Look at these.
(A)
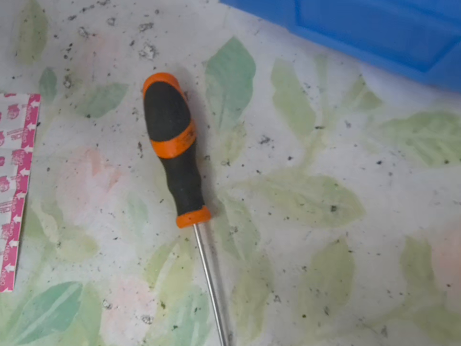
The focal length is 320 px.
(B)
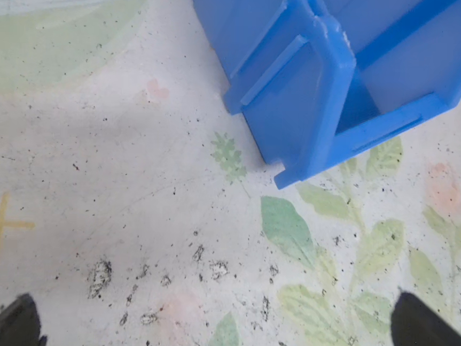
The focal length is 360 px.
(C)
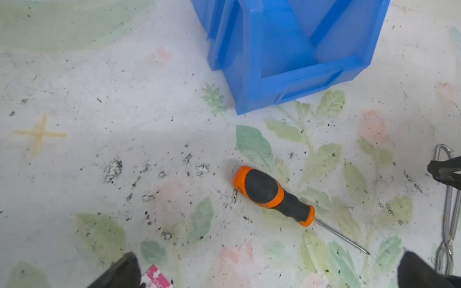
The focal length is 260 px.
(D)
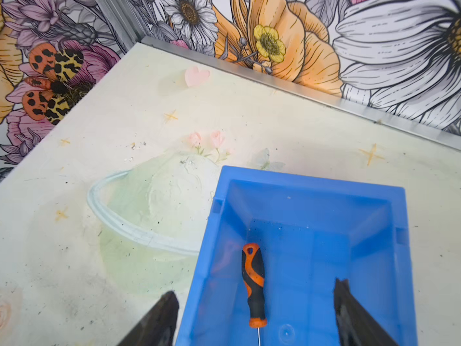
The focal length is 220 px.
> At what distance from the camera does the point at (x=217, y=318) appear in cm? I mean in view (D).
20.4 centimeters
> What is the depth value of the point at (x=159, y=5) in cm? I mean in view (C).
28.9 centimeters
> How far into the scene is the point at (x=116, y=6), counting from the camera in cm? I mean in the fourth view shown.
49.6 centimeters
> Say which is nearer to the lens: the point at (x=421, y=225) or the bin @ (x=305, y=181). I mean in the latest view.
The bin @ (x=305, y=181)
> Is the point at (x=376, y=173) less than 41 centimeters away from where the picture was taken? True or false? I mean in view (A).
True
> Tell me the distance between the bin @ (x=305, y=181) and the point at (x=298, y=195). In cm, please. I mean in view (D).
1.7 centimeters
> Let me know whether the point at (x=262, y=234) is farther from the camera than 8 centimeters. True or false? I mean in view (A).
True
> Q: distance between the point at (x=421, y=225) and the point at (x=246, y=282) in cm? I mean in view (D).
21.7 centimeters
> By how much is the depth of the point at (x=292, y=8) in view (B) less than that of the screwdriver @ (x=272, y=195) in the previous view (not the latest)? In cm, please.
6.5 centimeters
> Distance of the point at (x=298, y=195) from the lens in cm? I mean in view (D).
18.9 centimeters
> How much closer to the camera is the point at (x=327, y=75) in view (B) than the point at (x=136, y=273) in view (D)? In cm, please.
13.7 centimeters
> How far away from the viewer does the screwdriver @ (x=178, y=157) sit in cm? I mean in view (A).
17.1 centimeters
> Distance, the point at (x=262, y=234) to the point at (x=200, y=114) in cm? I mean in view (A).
7.6 centimeters
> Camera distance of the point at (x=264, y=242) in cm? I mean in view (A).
17.4 centimeters
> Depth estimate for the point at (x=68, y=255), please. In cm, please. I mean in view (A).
19.2 centimeters
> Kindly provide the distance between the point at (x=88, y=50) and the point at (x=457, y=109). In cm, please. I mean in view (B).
34.7 centimeters
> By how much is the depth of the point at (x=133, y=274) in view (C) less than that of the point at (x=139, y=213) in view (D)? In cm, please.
23.2 centimeters
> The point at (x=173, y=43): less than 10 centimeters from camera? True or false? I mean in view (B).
False
